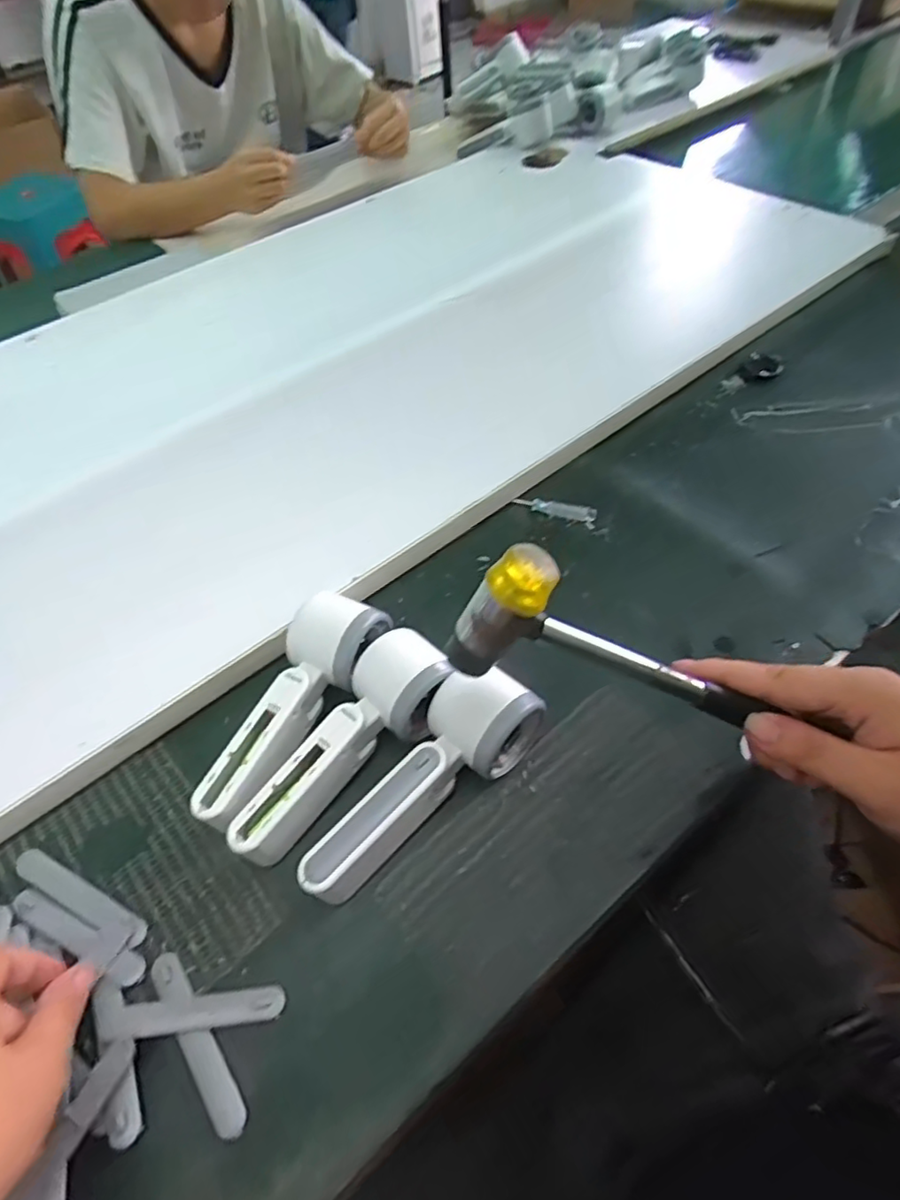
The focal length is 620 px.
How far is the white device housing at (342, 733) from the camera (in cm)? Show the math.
Opposite edges: (423, 638), (245, 858)
Real size across the view: about 18.0 cm
Size in pixels = sqrt((423 - 245)^2 + (858 - 638)^2) = 283 px
Distance = focal length * real size / size in pixels = 620 * 18.0 / 283 = 39.4 cm
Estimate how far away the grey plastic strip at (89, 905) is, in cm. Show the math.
Opposite edges: (18, 857), (144, 940)
Real size across the view: about 9.1 cm
Size in pixels = sqrt((144 - 18)^2 + (940 - 857)^2) = 151 px
Distance = focal length * real size / size in pixels = 620 * 9.1 / 151 = 37.4 cm
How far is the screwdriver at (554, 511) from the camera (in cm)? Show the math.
Opposite edges: (514, 500), (596, 518)
Real size across the view: about 7.4 cm
Size in pixels = sqrt((596 - 514)^2 + (518 - 500)^2) = 84 px
Distance = focal length * real size / size in pixels = 620 * 7.4 / 84 = 54.6 cm
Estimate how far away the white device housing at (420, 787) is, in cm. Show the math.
Opposite edges: (514, 680), (332, 904)
Real size across the view: about 17.4 cm
Size in pixels = sqrt((514 - 332)^2 + (904 - 680)^2) = 289 px
Distance = focal length * real size / size in pixels = 620 * 17.4 / 289 = 37.3 cm
